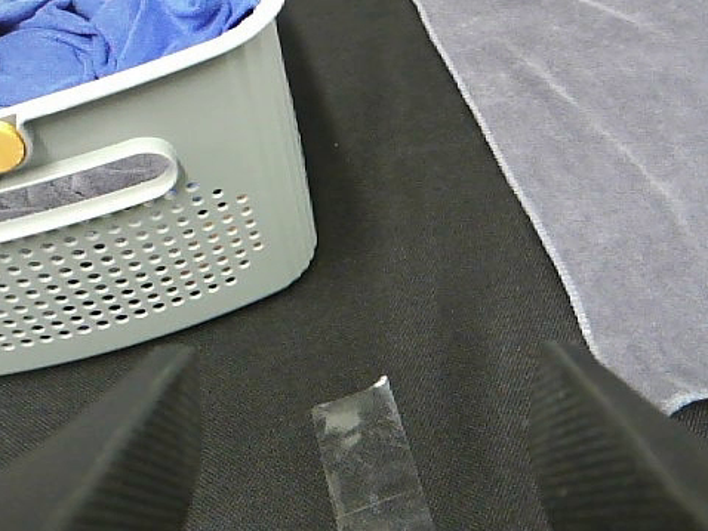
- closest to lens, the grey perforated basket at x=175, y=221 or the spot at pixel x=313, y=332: The grey perforated basket at x=175, y=221
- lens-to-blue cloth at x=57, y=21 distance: 51 centimeters
